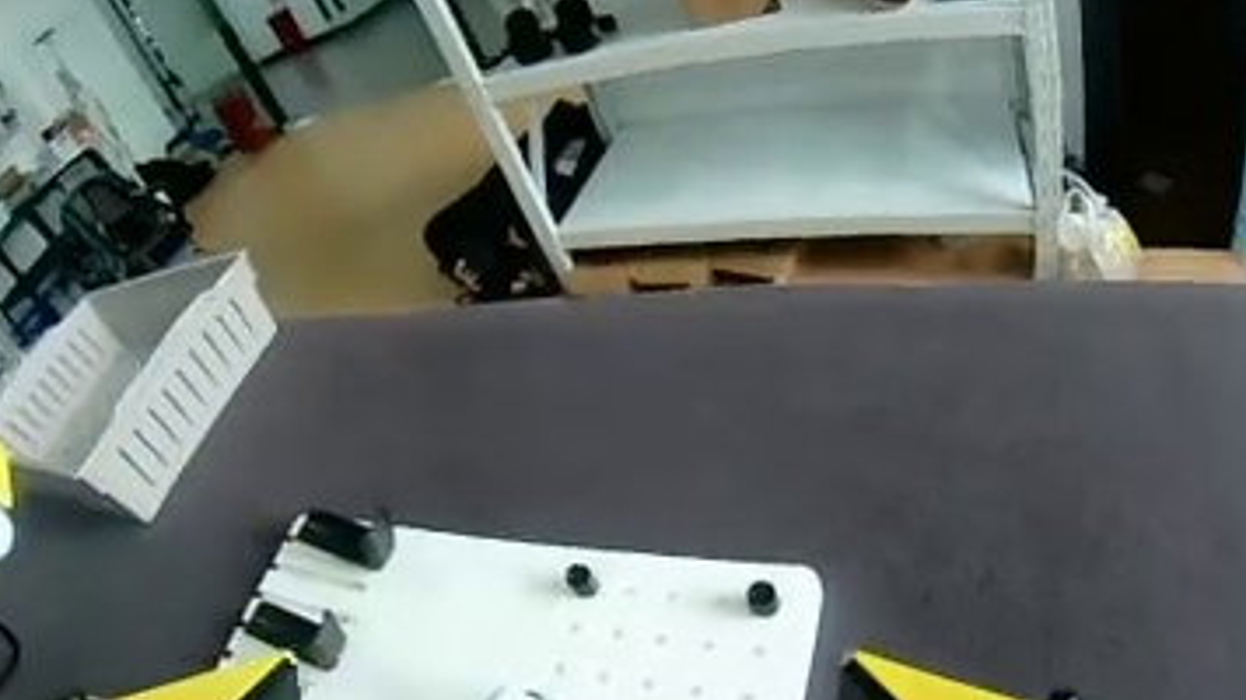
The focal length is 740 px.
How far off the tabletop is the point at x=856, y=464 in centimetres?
~0.0 cm
